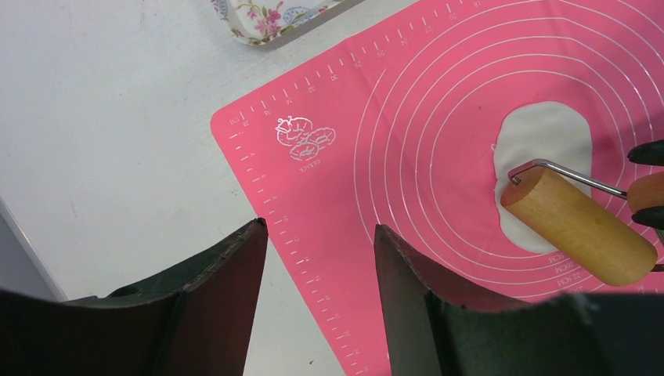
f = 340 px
Which word, left or right, makes 'the dough seen at (x=545, y=131) is not to the ___ of the gripper' true from the camera's view?
left
If the image were displayed upside down on a monitor, which of the dough seen at (x=545, y=131) or the roller seen at (x=543, y=200) would a viewer see further down the screen?
the dough
In a list sorted by decreasing x-coordinate, would an object exactly at the image centre come before or after the roller seen at (x=543, y=200)?
after
A puck slides from the dough seen at (x=545, y=131) horizontally toward the right border of the image. Will it go over the image's central vertical line?
no
If rows were numbered upward starting from the bottom edge, which of the dough seen at (x=545, y=131) or the roller seen at (x=543, y=200) would be in a higher-numbered row?
the dough
